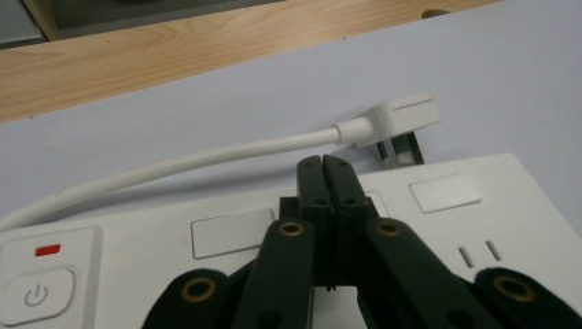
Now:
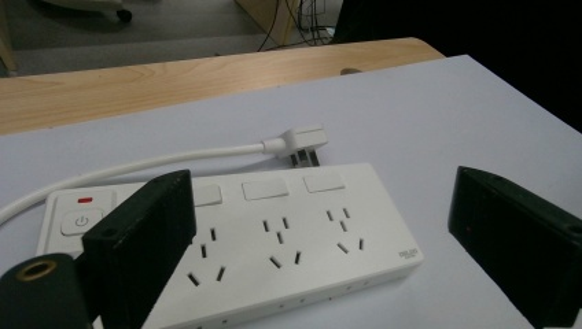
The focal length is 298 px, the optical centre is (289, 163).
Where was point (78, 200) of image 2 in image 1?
[37, 251]
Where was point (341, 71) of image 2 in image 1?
[422, 15]
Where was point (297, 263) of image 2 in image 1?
out of view
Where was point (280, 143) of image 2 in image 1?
[364, 126]
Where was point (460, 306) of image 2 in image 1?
out of view
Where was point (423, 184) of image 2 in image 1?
out of view
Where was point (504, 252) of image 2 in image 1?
on the gripper
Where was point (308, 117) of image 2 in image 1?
[390, 80]
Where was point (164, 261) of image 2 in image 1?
on the gripper
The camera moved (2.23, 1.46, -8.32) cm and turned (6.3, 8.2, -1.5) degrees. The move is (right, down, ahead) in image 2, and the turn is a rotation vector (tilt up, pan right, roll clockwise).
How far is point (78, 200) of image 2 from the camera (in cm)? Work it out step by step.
In image 1: (37, 251)
Lens distortion: small
With the camera's turn undone = (37, 251) rotated by (-6.3, -8.2, 1.5) degrees = (-64, 296)
Shift in x = -64 - 78 = -142 px
Pixels from centre = -64 - 289 = -353 px
Depth = (focal length × move right - pixels from centre × move ahead) / shift = (298 × 2.23 - (-353) × (-8.32)) / (-142) = (664.54 - 2936.96) / (-142) = -2272.42 / (-142) = 16.0 cm
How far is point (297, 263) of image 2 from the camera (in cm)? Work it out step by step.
In image 1: out of view, so can't triangulate
Depth by eye ≈ 17.0 cm
